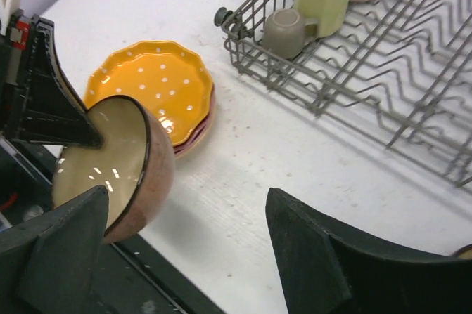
Operator: Does the left side of the frame lie nearer to the orange white-dotted scalloped plate near <154, 72> than the right side does?
Robot: Yes
Operator: If the camera pans steadily, which direction, left or right, makes the orange white-dotted scalloped plate near <154, 72> drop out of view soonest?
Robot: Right
